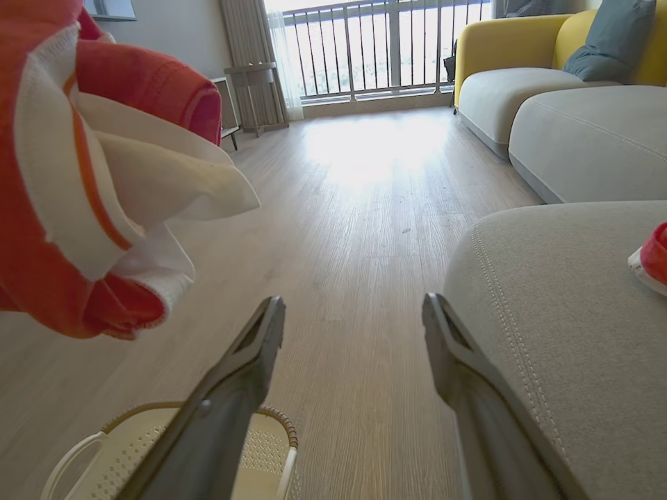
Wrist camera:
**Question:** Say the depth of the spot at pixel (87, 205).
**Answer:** 11 cm

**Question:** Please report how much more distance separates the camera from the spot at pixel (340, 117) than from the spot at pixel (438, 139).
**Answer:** 99 cm

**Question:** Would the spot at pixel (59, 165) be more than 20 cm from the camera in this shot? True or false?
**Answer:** False

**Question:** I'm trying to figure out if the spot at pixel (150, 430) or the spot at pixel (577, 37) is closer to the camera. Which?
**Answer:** The spot at pixel (150, 430)

